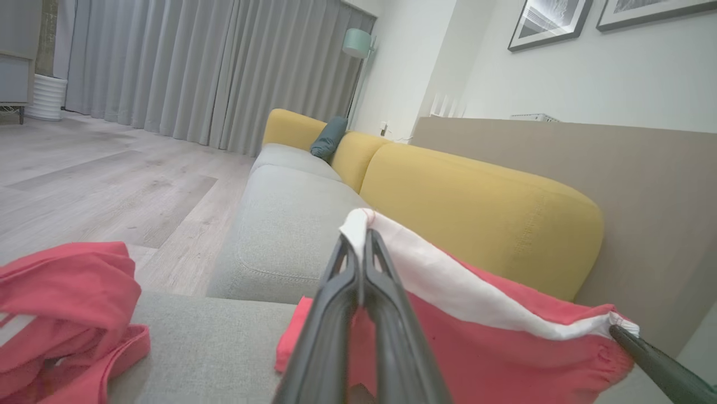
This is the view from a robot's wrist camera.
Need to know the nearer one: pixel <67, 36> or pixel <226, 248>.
Measured from the camera, the closer of pixel <67, 36> and pixel <226, 248> is pixel <226, 248>.

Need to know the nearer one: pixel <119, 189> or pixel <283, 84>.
Measured from the camera, the closer of pixel <119, 189> and pixel <283, 84> is pixel <119, 189>.

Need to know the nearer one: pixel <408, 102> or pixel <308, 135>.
Measured from the camera, the closer of pixel <408, 102> and pixel <308, 135> is pixel <408, 102>.

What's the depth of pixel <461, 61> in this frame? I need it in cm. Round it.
Seen from the camera, pixel <461, 61> lies at a depth of 182 centimetres.

